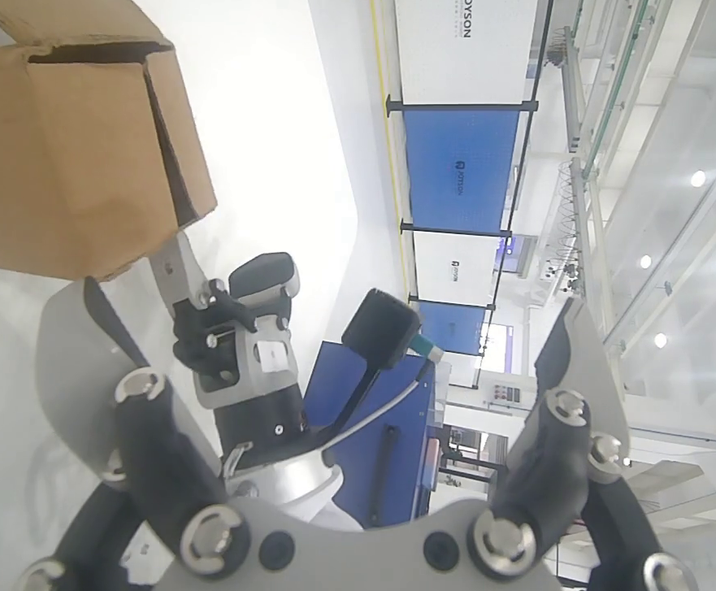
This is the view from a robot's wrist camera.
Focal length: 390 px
Query: What's the z-distance of the surface at column 501, row 428 from the camera?
(a) 6.1 meters
(b) 3.3 meters
(c) 11.0 meters
Result: a
Query: When you look at this photo, can you tell me which of the two, the surface at column 484, row 249 or the surface at column 550, row 196, is positioned farther away from the camera that took it?
(a) the surface at column 550, row 196
(b) the surface at column 484, row 249
Result: a
Query: In this picture, how far from the camera is the surface at column 410, row 463?
(a) 0.6 meters
(b) 0.4 meters
(c) 0.2 meters
Result: a
Query: Let me know whether the surface at column 672, row 161 is farther from the camera than 2.1 meters.
(a) No
(b) Yes
Result: b
